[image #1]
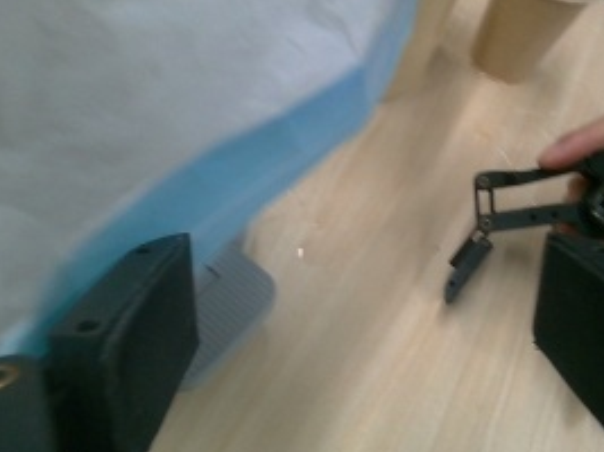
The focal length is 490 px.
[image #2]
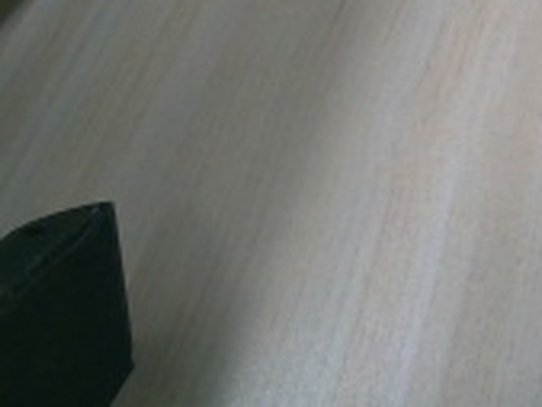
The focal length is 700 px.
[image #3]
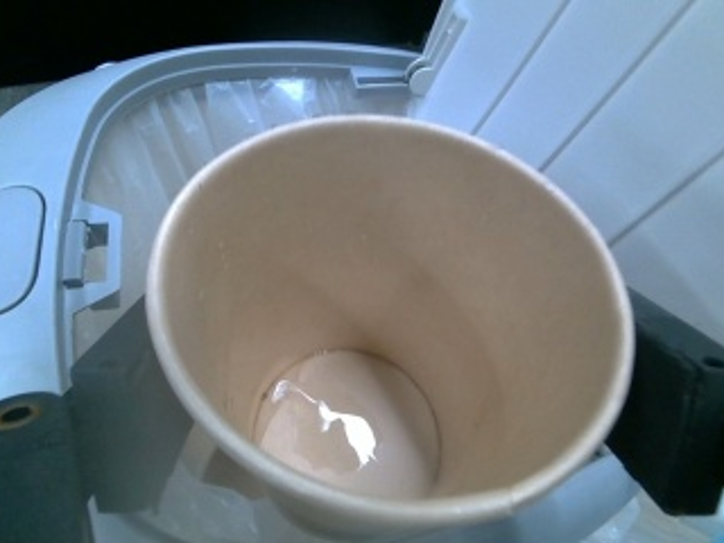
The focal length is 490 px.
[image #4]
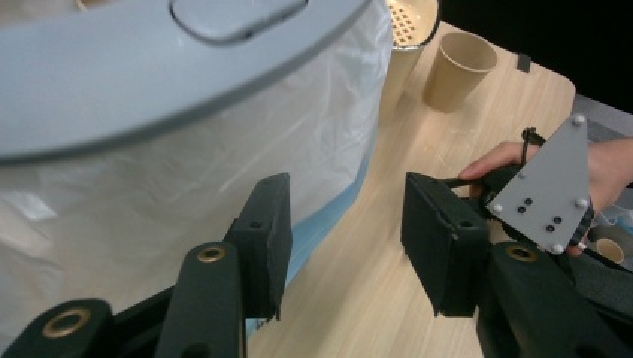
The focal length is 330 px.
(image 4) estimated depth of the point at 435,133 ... 16 inches
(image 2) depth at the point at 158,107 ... 5 inches
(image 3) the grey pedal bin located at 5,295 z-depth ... 5 inches
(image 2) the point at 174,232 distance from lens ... 4 inches
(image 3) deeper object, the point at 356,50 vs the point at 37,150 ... The point at 356,50
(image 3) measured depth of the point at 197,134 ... 8 inches
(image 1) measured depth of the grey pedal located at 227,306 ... 9 inches
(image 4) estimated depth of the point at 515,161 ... 11 inches
